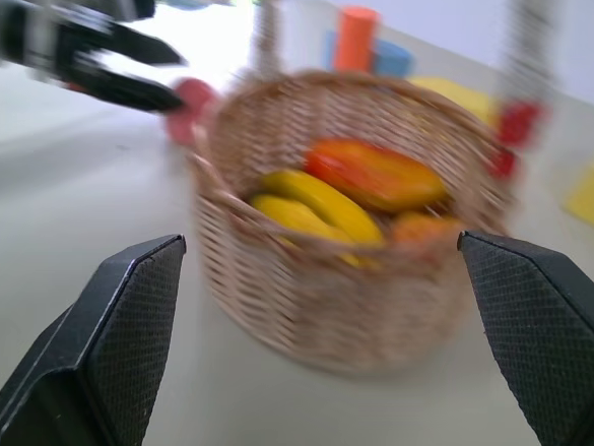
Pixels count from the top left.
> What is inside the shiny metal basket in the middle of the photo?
The basket is woven wicker, not metal.
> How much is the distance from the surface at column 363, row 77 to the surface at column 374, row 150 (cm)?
5.7 cm.
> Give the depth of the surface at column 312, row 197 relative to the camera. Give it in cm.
29.1 cm.
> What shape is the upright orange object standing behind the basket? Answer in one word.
Cylindrical
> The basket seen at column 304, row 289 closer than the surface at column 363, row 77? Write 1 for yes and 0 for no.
1
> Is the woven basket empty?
No, there are fruit-like items inside it.
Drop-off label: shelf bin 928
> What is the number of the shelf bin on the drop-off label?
Bin 928
